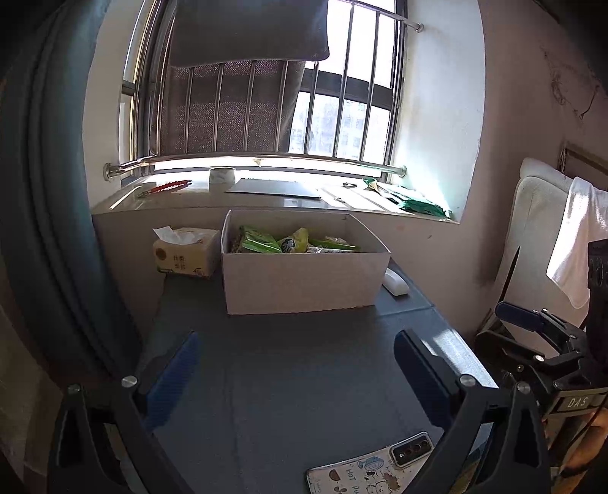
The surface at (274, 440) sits 8.3 inches from the camera.
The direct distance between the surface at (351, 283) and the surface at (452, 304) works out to 31.7 inches.
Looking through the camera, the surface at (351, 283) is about 15.9 inches away.
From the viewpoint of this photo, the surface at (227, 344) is 13.0 inches away.
